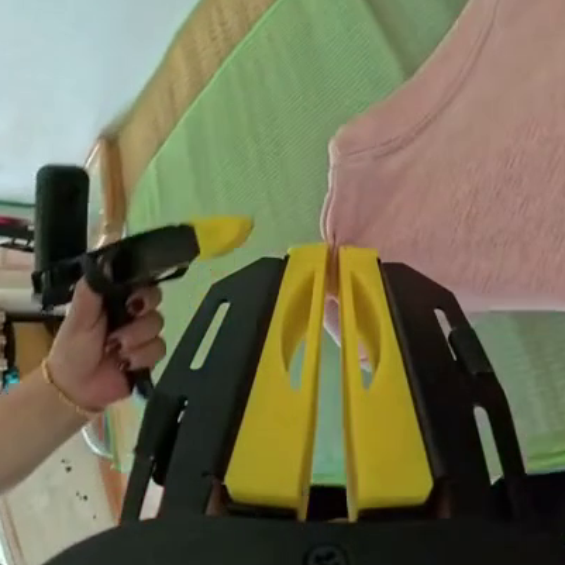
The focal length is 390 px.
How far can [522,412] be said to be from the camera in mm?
322

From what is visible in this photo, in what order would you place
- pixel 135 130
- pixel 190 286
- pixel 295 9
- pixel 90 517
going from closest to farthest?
pixel 295 9 < pixel 190 286 < pixel 135 130 < pixel 90 517

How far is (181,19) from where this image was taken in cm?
93.3

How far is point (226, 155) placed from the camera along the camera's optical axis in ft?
2.421

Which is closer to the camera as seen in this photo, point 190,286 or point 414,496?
point 414,496

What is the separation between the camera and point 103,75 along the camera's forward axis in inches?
41.39

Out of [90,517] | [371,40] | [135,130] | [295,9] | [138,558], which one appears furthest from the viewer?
[90,517]

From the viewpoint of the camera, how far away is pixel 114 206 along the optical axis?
1201 millimetres

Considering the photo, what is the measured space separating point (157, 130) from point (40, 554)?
3567mm

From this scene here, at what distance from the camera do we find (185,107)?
0.885m

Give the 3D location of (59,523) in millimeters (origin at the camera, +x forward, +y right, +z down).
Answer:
(2830, -1996, 2103)

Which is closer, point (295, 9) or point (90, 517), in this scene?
point (295, 9)

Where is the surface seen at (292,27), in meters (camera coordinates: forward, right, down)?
(0.589, 0.007, -0.434)

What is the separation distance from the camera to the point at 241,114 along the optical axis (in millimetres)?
699

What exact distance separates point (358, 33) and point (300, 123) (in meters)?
0.162

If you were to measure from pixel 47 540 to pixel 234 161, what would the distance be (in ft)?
12.115

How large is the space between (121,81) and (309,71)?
83.3cm

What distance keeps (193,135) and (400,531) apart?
90.0 centimetres

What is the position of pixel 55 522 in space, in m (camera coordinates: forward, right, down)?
(2.806, -2.021, 2.079)

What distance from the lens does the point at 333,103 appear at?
1.711 feet

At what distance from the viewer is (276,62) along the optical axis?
61.8 centimetres

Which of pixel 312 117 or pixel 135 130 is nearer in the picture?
pixel 312 117

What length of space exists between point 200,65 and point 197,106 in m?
0.112
